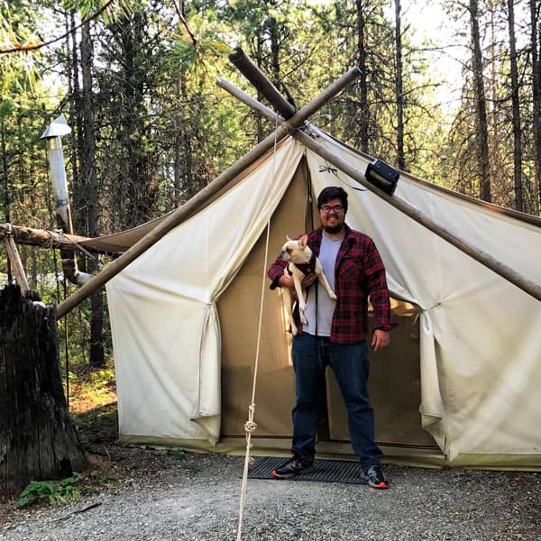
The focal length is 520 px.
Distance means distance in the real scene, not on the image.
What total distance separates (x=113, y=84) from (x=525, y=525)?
7667 millimetres

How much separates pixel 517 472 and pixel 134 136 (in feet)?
21.9

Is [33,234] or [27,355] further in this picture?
[33,234]

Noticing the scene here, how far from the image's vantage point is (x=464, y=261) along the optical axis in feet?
12.2

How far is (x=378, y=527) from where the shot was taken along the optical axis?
2.71 m

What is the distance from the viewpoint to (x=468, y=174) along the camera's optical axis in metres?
8.59

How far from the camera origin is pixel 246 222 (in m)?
4.16

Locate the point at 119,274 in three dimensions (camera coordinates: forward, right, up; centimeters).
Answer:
(446, -128, -3)

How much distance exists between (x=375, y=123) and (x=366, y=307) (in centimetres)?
599

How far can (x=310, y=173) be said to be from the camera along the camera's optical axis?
13.6 feet

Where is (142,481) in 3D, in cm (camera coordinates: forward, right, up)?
(360, -88, -145)

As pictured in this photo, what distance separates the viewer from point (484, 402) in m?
3.58

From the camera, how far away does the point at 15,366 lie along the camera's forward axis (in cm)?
341

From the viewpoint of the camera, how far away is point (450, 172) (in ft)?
32.3

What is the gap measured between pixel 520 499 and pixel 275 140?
9.30ft

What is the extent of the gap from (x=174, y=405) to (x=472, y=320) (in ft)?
7.83

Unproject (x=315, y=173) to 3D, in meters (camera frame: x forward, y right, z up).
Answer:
(4.11, 0.35, 0.76)

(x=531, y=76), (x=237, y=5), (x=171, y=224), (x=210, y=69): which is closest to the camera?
(x=210, y=69)

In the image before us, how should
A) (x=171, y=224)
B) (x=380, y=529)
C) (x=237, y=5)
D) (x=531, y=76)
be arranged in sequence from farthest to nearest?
(x=237, y=5)
(x=531, y=76)
(x=171, y=224)
(x=380, y=529)

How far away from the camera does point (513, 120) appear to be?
7582mm

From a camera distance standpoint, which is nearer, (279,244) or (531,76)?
(279,244)

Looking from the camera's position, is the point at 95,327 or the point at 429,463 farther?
the point at 95,327

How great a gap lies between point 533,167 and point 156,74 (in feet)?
20.9
